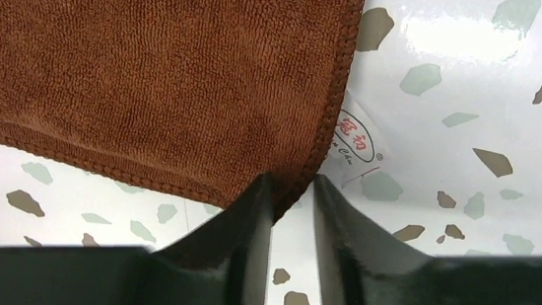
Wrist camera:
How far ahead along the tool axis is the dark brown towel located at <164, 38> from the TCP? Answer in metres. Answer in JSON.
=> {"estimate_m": 0.030}
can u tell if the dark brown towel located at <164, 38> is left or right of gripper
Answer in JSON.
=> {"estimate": "left"}
